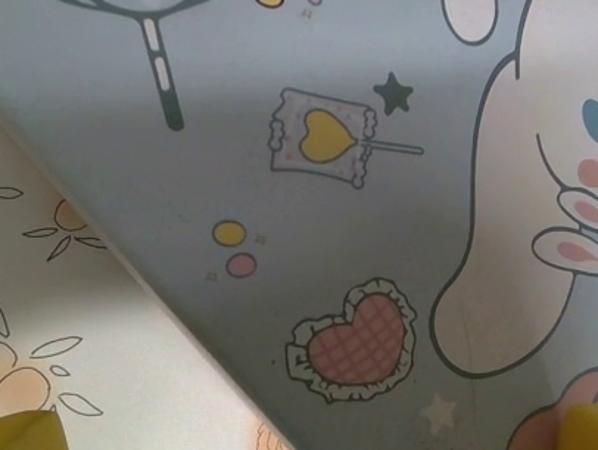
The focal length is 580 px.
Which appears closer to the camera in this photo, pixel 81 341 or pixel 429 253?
pixel 429 253

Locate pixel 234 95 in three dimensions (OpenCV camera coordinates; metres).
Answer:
(-0.008, -0.017, 0.074)

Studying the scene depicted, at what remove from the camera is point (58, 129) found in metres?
0.070

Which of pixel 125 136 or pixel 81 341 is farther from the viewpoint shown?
pixel 81 341

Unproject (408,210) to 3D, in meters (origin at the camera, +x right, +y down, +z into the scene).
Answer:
(0.016, -0.002, 0.082)

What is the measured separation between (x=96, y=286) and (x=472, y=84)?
96mm

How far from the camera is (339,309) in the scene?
7.9 cm

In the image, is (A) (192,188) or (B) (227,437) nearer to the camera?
(A) (192,188)

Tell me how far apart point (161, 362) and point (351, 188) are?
83 millimetres

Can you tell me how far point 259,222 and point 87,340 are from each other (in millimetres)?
79

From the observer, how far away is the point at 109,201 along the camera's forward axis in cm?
7.1

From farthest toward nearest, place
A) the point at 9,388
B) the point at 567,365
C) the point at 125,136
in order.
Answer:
the point at 9,388 → the point at 567,365 → the point at 125,136

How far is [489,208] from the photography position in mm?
87

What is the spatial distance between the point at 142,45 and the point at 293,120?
0.070 ft

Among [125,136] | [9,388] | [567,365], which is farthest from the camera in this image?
[9,388]

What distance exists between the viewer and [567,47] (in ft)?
0.306

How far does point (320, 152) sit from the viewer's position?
0.078 meters

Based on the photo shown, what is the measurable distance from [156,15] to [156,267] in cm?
3.2

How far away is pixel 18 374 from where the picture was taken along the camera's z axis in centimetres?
12.9

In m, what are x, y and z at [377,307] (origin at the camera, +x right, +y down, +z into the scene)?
(0.011, 0.012, 0.081)

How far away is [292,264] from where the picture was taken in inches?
3.03

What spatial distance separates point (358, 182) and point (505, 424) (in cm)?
4.5

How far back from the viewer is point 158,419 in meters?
0.140
